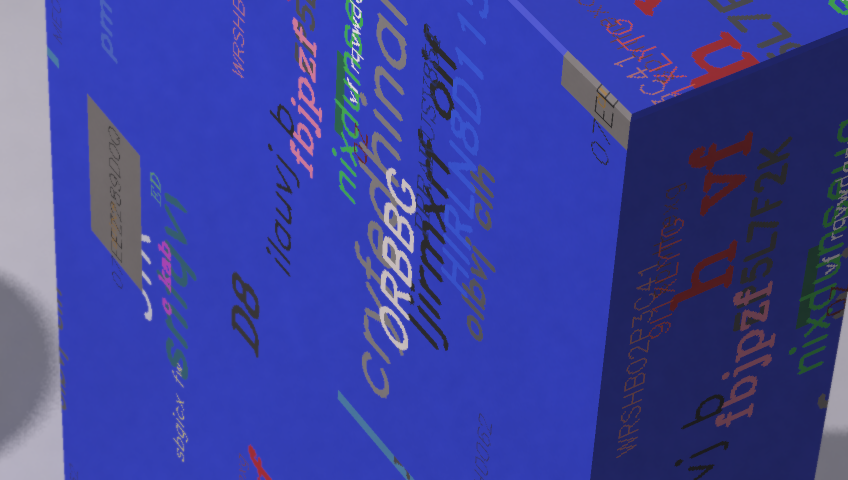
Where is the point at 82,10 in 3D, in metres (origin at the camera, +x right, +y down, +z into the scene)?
(-0.075, -0.050, 0.751)

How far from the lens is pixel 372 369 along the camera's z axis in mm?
684

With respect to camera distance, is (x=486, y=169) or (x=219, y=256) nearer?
(x=486, y=169)

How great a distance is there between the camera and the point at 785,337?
625mm

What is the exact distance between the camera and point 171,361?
78.0 cm

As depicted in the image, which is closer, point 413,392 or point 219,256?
point 413,392

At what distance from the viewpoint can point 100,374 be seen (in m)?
0.824

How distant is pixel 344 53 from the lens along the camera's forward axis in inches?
25.34

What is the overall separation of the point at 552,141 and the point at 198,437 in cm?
21.9

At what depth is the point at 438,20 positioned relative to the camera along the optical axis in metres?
0.606

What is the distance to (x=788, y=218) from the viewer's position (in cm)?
60.2

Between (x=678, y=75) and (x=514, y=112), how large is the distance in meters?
0.037

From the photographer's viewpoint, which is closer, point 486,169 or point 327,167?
point 486,169

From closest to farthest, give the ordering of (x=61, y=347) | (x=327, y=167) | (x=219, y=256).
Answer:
1. (x=327, y=167)
2. (x=219, y=256)
3. (x=61, y=347)

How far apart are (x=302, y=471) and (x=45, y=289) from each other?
0.719 ft

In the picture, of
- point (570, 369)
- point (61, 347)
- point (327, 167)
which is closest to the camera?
point (570, 369)

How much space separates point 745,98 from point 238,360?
20.1cm

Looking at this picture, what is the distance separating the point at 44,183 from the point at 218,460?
21.2 centimetres

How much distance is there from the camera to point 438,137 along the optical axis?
2.040 feet

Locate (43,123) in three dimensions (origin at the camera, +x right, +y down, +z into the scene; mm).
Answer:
(-109, -33, 986)

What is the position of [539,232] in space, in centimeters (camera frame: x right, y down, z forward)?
(2.0, -0.1, 60.1)

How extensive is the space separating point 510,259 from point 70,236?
218 mm

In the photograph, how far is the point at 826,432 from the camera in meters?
0.910
